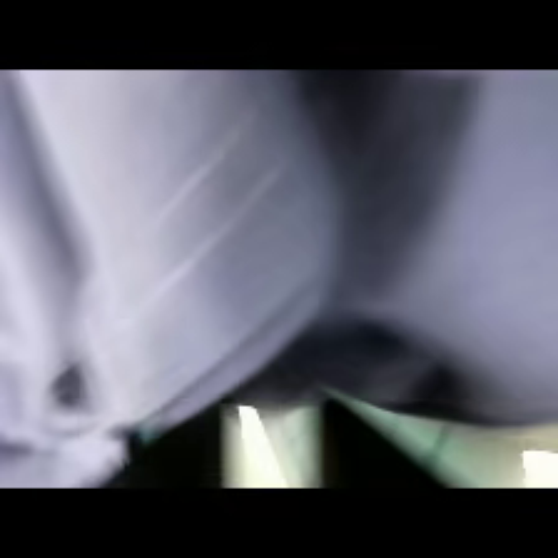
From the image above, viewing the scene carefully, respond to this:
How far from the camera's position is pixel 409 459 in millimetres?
113

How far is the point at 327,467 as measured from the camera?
4.98 inches

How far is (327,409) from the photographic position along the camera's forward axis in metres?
0.14

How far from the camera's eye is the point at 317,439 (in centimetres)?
13.6

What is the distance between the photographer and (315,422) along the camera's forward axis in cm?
14.0

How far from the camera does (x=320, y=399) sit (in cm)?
14.5

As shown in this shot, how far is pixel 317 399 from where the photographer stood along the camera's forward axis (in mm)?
145

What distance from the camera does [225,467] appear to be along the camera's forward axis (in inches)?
5.32
